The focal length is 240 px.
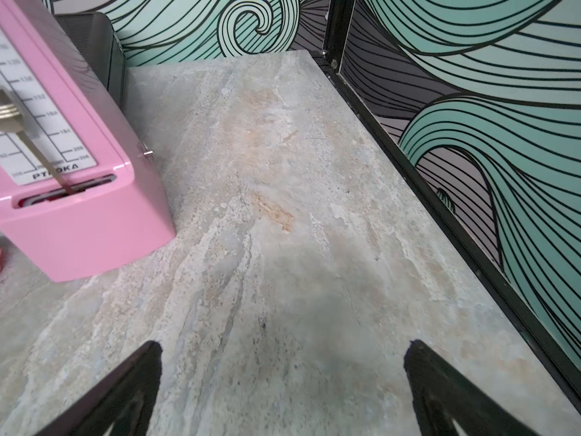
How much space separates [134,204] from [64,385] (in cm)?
11.7

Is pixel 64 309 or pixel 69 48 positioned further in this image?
pixel 64 309

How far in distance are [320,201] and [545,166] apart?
0.19 m

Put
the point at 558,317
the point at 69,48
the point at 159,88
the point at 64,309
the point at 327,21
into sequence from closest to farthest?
the point at 69,48 → the point at 64,309 → the point at 558,317 → the point at 159,88 → the point at 327,21

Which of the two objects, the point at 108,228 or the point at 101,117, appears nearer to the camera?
the point at 101,117

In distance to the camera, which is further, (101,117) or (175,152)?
(175,152)

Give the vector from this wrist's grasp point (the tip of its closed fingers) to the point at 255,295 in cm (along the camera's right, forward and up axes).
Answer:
(-2.4, 10.5, -1.0)

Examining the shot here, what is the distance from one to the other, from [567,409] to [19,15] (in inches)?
16.10

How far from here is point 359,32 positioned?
38.4 centimetres

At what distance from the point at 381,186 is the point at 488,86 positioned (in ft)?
0.42

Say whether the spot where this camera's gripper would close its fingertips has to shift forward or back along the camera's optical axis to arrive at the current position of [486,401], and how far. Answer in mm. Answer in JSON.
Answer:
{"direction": "back", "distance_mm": 28}

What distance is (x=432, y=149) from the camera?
1.032ft

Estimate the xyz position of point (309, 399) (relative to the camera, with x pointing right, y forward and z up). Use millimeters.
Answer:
(12, 168, -115)

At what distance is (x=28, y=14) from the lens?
0.11 metres

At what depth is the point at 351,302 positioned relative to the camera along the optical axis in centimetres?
20.9

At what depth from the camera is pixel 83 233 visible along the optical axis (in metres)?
0.17

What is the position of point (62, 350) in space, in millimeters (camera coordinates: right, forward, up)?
(-158, 161, -85)

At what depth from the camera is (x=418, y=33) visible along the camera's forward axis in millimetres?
299

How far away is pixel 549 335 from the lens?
0.24 m

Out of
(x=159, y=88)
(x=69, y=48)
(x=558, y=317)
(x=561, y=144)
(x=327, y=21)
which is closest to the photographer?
(x=69, y=48)

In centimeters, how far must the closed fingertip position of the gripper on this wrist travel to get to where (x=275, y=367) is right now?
9.4

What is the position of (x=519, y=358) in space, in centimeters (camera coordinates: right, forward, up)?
(18.2, 20.7, -10.5)

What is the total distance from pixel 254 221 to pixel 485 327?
217 millimetres

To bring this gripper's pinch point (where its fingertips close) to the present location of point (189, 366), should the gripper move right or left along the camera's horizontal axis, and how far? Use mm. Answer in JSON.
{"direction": "left", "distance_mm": 66}

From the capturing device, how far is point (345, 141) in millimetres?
329

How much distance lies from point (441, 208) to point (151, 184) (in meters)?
0.31

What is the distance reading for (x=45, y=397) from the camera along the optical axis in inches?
5.78
